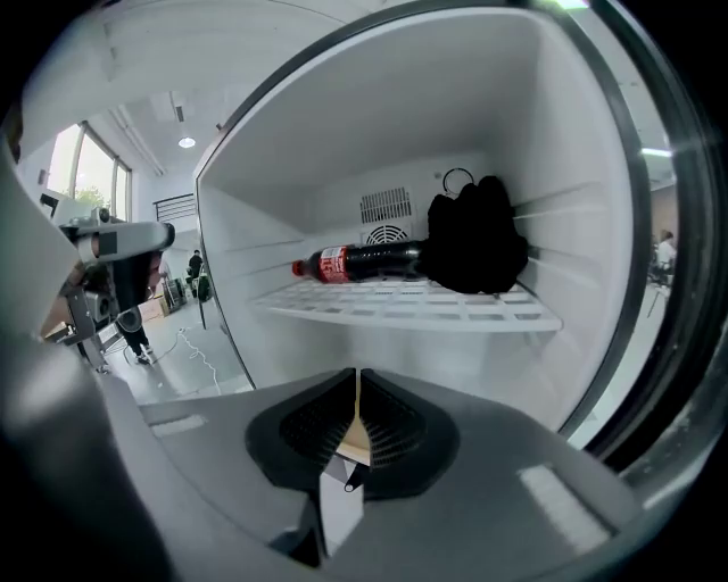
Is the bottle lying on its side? Yes, the bottle is lying on its side.
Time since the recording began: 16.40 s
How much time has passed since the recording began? 16.40 s have passed since the recording began.
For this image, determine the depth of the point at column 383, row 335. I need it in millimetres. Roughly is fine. 351
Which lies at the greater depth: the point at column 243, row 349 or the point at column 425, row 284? point at column 243, row 349
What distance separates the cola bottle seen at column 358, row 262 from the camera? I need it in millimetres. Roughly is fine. 243
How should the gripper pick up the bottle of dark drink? Grip it gently around the middle.
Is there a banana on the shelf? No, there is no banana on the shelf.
